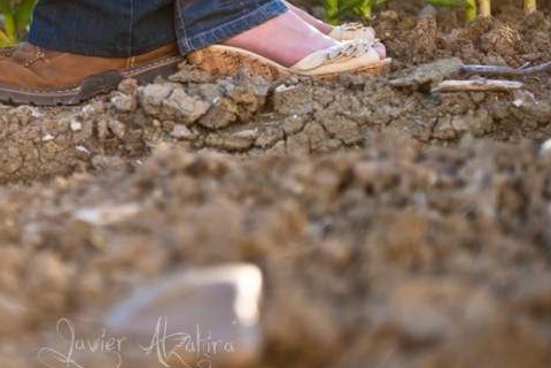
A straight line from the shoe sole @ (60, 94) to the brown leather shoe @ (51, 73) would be 0.1 ft long.
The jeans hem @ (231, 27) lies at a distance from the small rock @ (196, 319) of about 2.2 ft.
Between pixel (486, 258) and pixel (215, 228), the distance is 0.7 ft.
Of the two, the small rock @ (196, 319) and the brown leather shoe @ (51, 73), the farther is the brown leather shoe.
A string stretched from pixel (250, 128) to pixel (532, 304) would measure 1.9 ft.
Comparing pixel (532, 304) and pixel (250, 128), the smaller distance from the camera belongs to pixel (532, 304).
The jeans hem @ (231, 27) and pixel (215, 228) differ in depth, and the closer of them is pixel (215, 228).
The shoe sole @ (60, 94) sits 5.5 ft from the camera.
